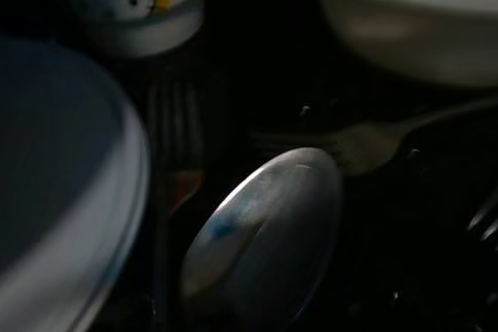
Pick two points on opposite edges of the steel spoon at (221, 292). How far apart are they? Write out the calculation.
Physical span ≈ 3.6 cm
Edge pixels: (182, 268), (283, 330)
Span in pixels = sqrt((283 - 182)^2 + (330 - 268)^2) = 119 px
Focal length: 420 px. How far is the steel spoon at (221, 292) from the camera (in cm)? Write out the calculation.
Depth = focal length * physical span / span in pixels = 420 * 3.6 / 119 = 12.7 cm
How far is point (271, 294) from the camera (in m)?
0.124
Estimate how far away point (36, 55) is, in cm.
19.4
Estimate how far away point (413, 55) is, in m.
0.158
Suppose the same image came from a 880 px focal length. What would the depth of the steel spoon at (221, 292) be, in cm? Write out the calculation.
Depth = focal length * physical span / span in pixels = 880 * 3.6 / 119 = 26.6 cm
